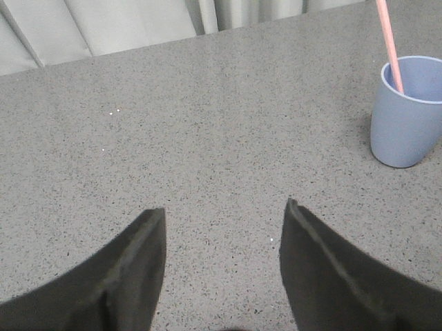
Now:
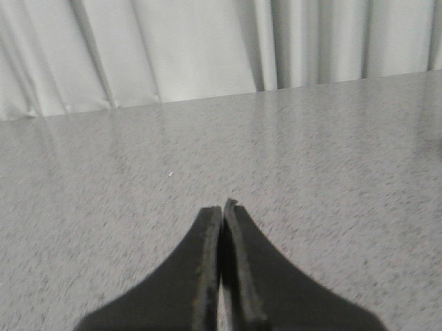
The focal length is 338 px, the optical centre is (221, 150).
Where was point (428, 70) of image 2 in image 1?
[366, 1]
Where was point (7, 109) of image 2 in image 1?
out of view
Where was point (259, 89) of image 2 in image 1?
[199, 33]
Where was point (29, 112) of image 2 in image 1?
out of view
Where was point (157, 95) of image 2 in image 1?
[88, 49]
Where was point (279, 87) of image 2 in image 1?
[220, 30]
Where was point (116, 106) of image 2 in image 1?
[43, 64]
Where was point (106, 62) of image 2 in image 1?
[21, 20]
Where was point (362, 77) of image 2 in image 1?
[303, 12]
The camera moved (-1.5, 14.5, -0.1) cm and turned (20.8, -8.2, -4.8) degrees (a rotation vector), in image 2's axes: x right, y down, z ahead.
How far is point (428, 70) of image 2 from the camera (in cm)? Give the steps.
Match in image 1: (366, 1)
Lens distortion: small
With the camera's turn undone = (366, 1) rotated by (-20.8, 8.2, 4.8) degrees = (420, 141)
Disparity in y = 141 - 70 = 71 px
Pixels from centre = 141 - 150 = -9 px
Depth = (focal length * move down - pixels from centre * move ahead) / disparity = (338 * 14.5 - (-9) * (-0.1)) / 71 = (4901 - 0.9) / 71 = 4900.1 / 71 = 69.0 cm
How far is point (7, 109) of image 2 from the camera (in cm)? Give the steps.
Match in image 1: out of view, so can't triangulate
Depth by eye ≈ 65.7 cm
